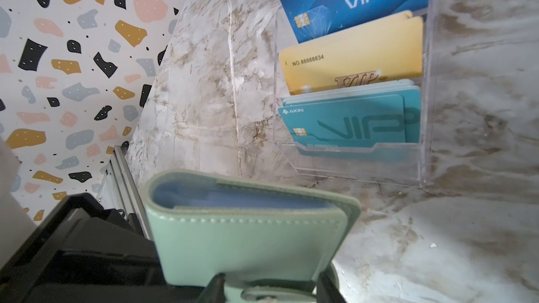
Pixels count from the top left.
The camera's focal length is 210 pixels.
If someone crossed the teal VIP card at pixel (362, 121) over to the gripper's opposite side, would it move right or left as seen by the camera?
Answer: Left
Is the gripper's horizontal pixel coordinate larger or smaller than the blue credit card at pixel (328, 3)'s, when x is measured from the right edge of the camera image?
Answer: Larger
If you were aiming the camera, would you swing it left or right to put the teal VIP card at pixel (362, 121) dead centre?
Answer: Right
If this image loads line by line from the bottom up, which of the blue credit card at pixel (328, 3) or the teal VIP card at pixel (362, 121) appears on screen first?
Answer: The teal VIP card
